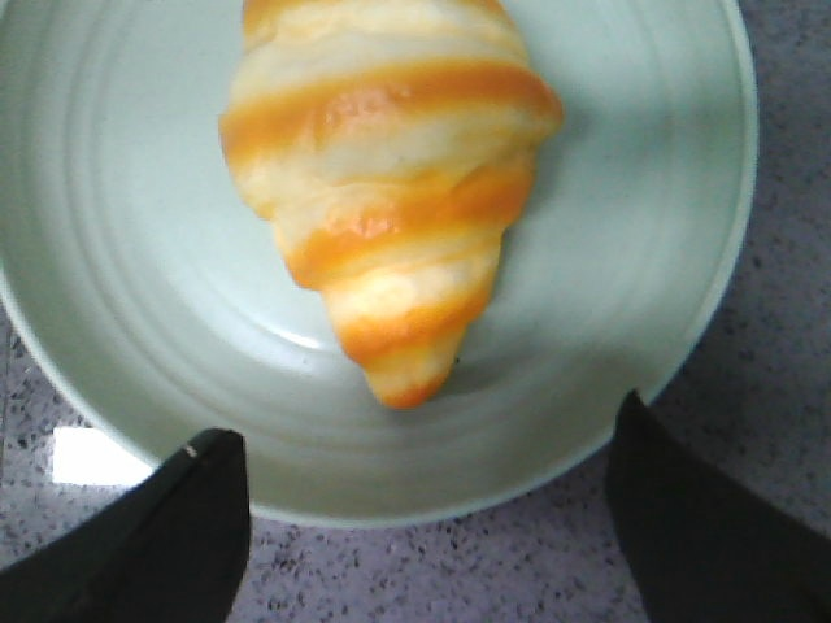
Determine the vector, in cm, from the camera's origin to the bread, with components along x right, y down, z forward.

(-0.7, -3.6, 13.2)

